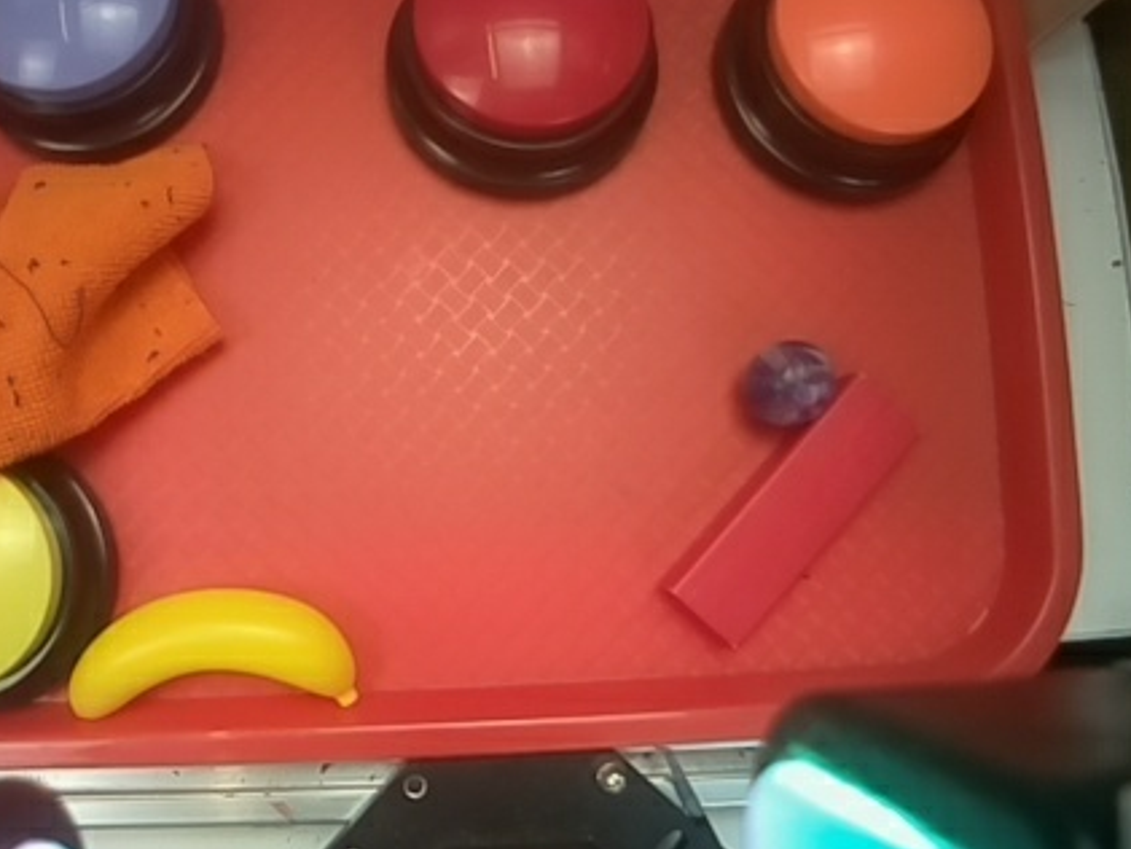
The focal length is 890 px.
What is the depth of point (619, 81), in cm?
25.5
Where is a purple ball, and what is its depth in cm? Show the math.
Position in the image: (788, 382)
Opposite edges: (740, 385), (842, 385)
Size in pixels = 842 − 740 = 102 px
Real size ≈ 2.9 cm
Depth = focal length × real size ÷ size in pixels = 890 × 2.9 ÷ 102 = 25.3 cm
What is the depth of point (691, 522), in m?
0.28
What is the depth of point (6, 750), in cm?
27.3
